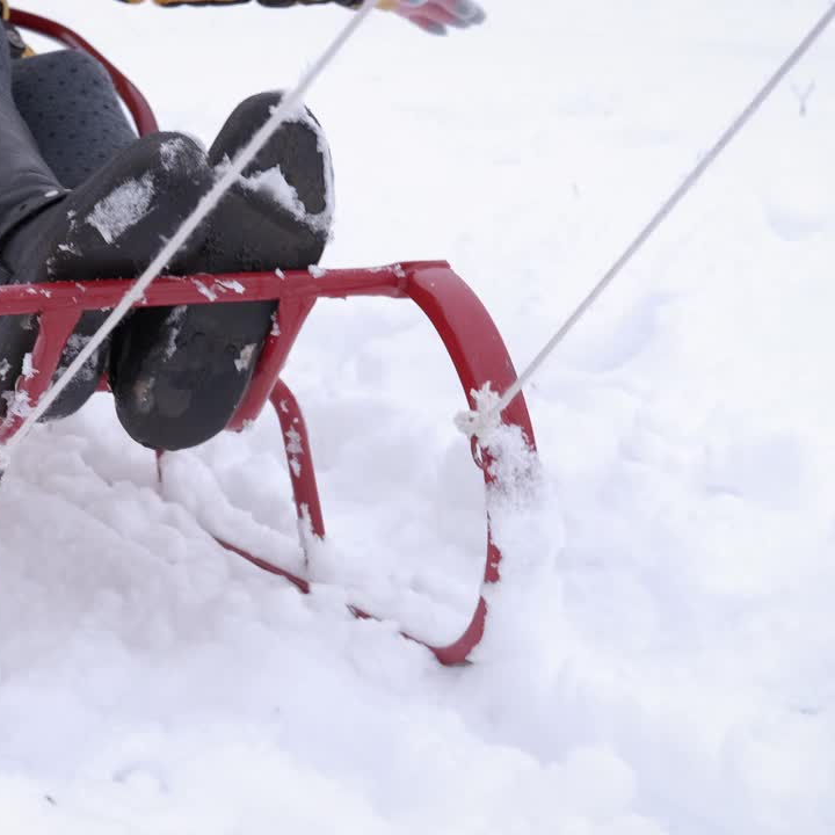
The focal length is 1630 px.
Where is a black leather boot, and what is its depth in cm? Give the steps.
Position in the image: (240, 236)
Edges: (147, 445), (311, 114)
Span in the image = sqrt((311 - 147)**2 + (445 - 114)**2) = 369 px
Physical span ~ 27.7 cm
Distance = focal length * physical span / span in the image = 1630 * 27.7 / 369 = 122.4 cm
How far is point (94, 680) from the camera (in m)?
1.369
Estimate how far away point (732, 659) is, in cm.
140.3
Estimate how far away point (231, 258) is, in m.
1.216
